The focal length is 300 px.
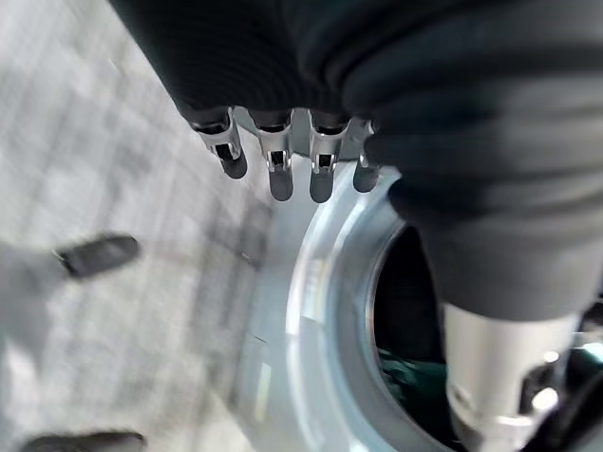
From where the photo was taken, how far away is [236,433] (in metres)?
0.590

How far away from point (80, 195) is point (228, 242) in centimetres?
26.3

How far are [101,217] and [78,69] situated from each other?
0.263 m

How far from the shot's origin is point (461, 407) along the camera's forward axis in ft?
0.263

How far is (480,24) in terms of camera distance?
0.135 ft

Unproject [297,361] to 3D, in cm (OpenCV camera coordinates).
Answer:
(-0.5, 19.9, 42.5)

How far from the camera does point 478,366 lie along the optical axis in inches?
2.79

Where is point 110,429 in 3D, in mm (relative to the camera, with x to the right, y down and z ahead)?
(-326, 348, 494)

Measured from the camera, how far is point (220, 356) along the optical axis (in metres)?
0.595

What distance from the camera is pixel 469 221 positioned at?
5.7 centimetres

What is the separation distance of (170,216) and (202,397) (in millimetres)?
361

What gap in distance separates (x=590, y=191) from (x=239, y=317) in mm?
633

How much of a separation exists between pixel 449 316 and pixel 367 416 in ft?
1.045

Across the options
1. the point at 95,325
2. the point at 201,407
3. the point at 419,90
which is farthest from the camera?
the point at 201,407

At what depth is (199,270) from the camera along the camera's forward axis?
0.596 meters

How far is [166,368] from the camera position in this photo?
547mm

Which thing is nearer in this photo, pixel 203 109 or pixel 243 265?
pixel 203 109

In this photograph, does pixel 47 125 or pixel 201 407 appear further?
pixel 201 407

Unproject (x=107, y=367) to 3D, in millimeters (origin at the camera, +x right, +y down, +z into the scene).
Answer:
(-333, 243, 505)

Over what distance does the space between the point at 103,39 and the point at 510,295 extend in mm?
738

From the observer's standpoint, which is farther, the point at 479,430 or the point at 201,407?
the point at 201,407

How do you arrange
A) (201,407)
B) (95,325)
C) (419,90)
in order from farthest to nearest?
(201,407) > (95,325) > (419,90)

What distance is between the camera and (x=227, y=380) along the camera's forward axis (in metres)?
0.596
